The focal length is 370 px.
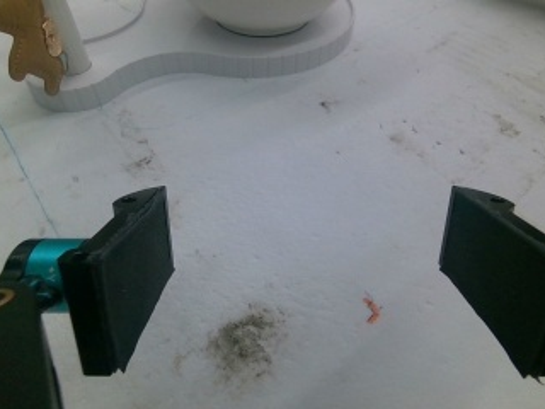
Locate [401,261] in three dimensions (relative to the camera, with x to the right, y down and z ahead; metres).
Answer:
(0.059, 0.026, 0.170)

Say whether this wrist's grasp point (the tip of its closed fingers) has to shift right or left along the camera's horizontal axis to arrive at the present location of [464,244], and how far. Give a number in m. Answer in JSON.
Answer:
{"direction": "right", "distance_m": 0.040}

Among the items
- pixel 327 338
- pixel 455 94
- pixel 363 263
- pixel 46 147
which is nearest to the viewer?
pixel 327 338

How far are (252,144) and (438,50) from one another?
0.184 m

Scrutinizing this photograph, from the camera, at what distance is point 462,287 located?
9.8cm

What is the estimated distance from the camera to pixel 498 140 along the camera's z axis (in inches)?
8.91

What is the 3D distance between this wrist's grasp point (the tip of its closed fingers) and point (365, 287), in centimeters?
6.4

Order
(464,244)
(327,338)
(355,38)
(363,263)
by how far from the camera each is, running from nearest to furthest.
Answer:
(464,244) → (327,338) → (363,263) → (355,38)

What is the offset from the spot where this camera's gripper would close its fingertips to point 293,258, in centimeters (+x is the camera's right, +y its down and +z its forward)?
(-0.1, 1.8, 5.6)

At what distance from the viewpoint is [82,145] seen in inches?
8.16

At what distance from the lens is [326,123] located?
229 millimetres

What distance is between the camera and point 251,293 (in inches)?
6.15

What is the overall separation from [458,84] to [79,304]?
0.912ft

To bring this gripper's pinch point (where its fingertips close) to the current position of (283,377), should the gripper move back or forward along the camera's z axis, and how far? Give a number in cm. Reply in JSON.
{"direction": "forward", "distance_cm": 2.3}

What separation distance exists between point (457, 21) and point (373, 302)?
0.289 meters

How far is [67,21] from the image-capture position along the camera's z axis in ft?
0.674

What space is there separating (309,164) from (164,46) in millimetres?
134

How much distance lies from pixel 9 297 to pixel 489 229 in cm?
10.1

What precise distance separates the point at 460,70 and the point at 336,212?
0.568 feet

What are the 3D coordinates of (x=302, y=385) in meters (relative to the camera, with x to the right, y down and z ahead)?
(0.011, 0.066, 0.134)

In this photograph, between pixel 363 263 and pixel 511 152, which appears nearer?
pixel 363 263

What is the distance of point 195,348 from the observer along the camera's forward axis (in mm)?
141

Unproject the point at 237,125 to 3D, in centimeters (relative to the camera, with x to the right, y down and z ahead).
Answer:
(-2.1, -4.8, 22.5)

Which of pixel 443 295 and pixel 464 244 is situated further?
pixel 443 295

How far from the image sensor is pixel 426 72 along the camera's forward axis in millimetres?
270

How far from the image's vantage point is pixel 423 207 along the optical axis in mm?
191
